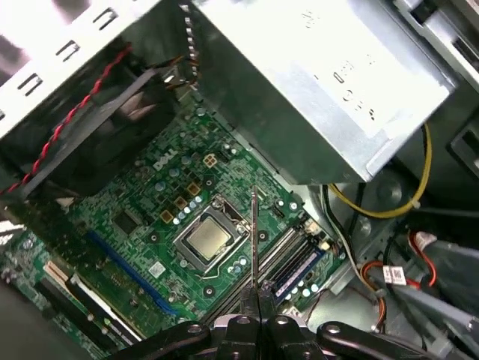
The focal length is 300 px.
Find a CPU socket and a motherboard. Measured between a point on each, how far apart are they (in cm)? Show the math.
CPU socket: pixel (215, 232), depth ≈ 28.8 cm
Motherboard: pixel (148, 254), depth ≈ 28.7 cm
Difference across the image ≈ 6.8 cm
Depth difference = 28.8 − 28.7 = 0.1 cm
Distance = √(difference across the image² + depth difference²) = √(6.8² + 0.1²) = 6.8 cm
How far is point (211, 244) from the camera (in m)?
0.29
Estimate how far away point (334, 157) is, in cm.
16.9
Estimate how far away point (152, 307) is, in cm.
26.0
